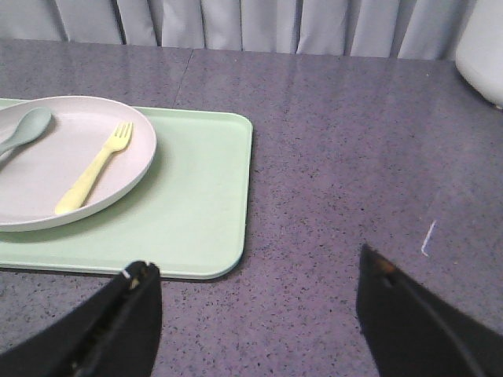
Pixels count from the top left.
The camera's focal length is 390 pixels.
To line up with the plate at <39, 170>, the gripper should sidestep left.
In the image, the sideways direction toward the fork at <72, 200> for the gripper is left.
